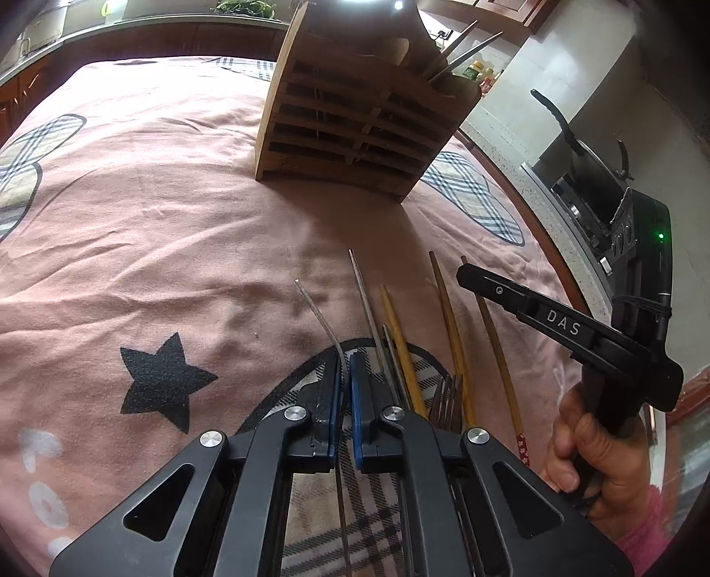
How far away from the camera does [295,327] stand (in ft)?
0.454

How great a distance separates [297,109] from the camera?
15.0cm

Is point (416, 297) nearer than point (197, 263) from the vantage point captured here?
No

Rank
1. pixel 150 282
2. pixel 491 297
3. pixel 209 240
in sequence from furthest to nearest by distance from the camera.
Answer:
pixel 491 297, pixel 209 240, pixel 150 282

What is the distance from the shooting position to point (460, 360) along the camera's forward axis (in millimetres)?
167

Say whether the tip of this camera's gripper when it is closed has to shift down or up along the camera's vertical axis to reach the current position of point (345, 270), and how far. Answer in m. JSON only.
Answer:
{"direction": "up", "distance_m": 0.048}

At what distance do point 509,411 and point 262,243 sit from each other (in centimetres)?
21.4

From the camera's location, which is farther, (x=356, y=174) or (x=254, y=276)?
(x=356, y=174)

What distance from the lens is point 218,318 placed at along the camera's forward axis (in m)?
0.123

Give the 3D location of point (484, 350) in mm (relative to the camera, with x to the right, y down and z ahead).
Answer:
(109, 45, 186)

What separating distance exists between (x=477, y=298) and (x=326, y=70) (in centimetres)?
20.6

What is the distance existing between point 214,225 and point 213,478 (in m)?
0.141

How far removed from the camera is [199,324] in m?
0.117

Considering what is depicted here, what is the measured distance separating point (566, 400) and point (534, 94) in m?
0.635

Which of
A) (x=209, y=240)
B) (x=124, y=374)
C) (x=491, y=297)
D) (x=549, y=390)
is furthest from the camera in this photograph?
(x=549, y=390)

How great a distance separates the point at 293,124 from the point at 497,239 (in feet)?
0.887

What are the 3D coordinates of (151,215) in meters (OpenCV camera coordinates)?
(-0.117, -0.046, 0.134)

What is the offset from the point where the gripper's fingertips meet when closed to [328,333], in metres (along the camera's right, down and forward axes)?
(-0.007, -0.012, 0.013)

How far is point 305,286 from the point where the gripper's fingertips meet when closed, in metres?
0.049

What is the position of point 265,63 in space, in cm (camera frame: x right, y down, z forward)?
(-14.7, -43.9, 37.6)

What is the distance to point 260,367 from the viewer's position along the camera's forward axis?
12.0 cm

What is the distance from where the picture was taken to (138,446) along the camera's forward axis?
0.253 feet

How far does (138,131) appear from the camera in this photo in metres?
0.164

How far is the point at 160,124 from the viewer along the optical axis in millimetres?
179

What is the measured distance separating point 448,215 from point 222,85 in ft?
1.107

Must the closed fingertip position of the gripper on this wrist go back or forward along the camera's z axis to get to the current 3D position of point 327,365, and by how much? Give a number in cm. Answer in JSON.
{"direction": "back", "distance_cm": 1.9}

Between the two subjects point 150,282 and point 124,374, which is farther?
point 150,282
